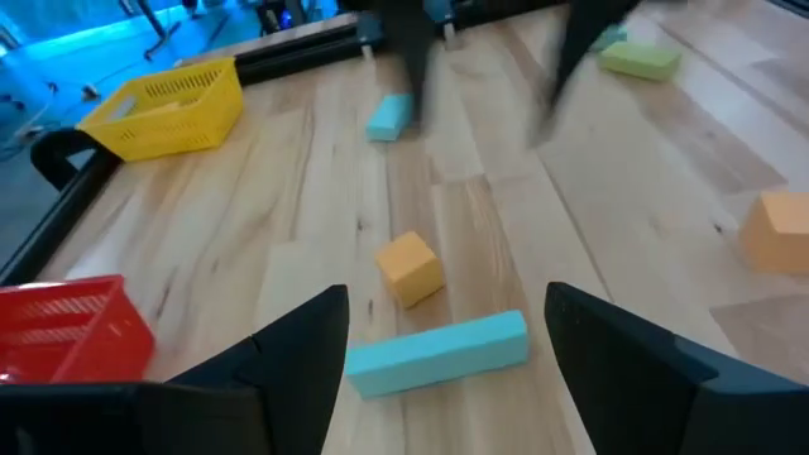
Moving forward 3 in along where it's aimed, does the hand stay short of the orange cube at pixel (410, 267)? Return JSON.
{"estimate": true}
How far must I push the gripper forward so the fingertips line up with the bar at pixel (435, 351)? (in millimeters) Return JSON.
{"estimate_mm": 71}
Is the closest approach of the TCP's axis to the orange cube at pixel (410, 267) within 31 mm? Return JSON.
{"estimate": false}
